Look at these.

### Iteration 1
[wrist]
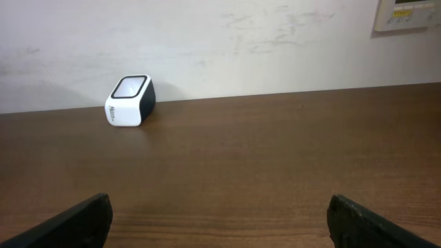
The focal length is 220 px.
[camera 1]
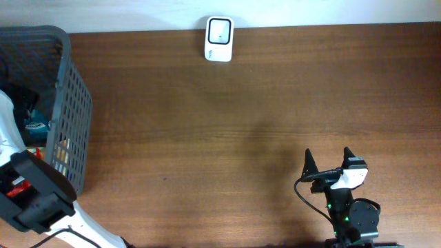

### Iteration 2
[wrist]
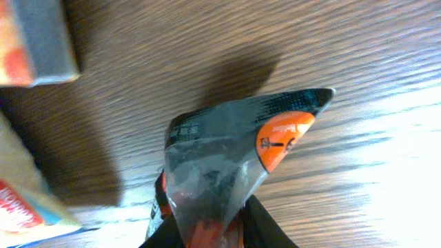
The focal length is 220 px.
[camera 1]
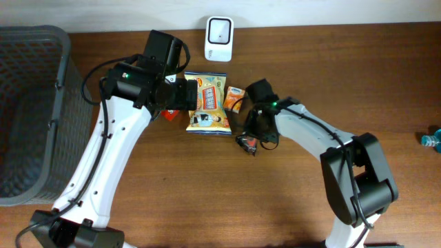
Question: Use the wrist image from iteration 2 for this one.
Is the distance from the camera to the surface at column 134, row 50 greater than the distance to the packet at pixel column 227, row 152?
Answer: yep

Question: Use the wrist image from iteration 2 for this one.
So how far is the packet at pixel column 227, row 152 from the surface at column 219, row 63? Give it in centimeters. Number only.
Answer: 4

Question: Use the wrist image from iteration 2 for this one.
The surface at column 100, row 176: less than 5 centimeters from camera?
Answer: nope

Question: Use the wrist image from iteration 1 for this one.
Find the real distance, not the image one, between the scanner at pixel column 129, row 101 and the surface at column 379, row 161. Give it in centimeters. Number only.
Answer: 49

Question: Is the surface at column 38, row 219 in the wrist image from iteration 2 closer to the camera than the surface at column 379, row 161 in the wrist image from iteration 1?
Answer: yep

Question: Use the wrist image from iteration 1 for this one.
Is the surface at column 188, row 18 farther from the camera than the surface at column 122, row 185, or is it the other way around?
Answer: surface at column 188, row 18

